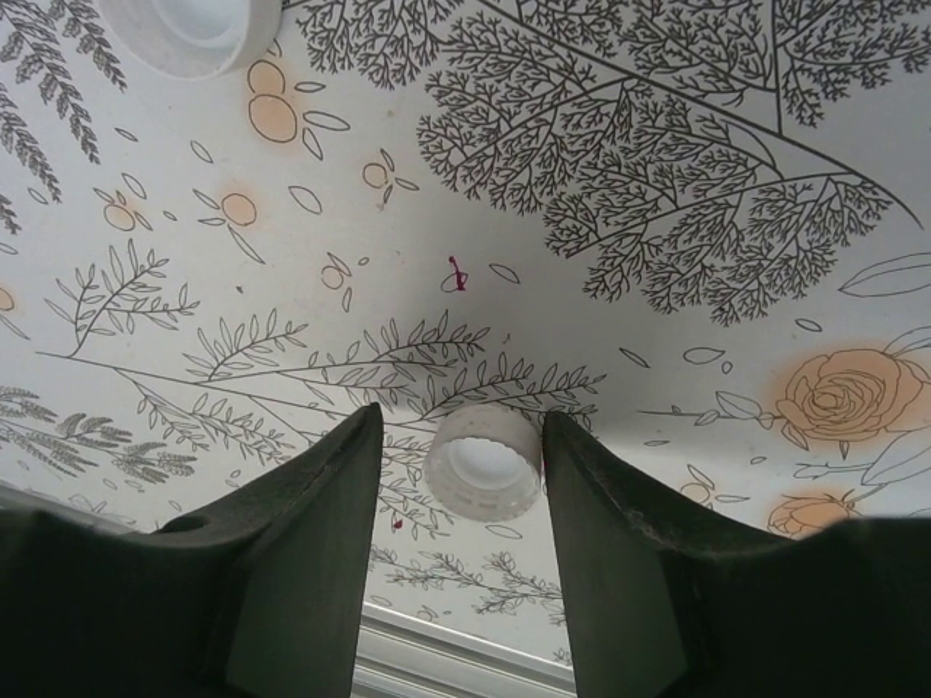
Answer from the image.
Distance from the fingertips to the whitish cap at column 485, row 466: 0.014 meters.
